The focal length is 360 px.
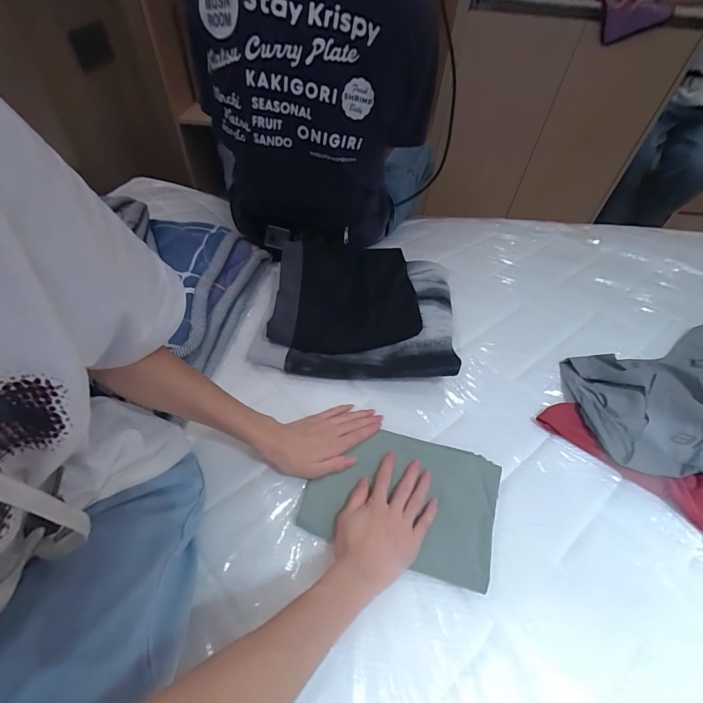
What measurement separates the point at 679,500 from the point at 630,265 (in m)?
0.54

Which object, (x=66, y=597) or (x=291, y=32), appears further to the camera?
(x=291, y=32)

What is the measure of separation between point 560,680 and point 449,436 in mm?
278

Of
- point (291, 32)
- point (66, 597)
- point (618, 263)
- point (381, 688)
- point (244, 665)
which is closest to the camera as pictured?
point (244, 665)

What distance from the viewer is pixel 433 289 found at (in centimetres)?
67.0

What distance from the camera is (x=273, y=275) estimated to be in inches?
30.08

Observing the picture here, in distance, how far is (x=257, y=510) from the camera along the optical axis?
473 millimetres

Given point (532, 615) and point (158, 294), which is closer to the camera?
point (158, 294)

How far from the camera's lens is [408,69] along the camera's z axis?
2.245ft

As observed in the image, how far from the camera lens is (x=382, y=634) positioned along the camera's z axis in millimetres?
389

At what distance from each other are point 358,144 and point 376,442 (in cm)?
52.1

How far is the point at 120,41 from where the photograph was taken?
1037 millimetres

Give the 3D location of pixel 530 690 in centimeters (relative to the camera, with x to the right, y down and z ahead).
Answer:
(18.2, 34.5, 36.6)

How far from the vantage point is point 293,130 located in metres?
0.62

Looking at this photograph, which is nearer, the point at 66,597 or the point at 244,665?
the point at 244,665

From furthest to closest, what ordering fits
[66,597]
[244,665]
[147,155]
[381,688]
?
[147,155] → [381,688] → [66,597] → [244,665]

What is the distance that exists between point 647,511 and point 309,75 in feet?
2.60

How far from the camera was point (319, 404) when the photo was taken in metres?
0.58

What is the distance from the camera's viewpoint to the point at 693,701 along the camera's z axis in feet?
1.20

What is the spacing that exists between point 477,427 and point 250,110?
628 millimetres

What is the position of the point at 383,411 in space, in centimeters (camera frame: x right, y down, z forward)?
(5.1, 9.5, 56.6)

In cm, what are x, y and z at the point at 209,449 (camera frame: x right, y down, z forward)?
(-20.5, 14.2, 52.0)

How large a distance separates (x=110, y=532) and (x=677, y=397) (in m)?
0.75
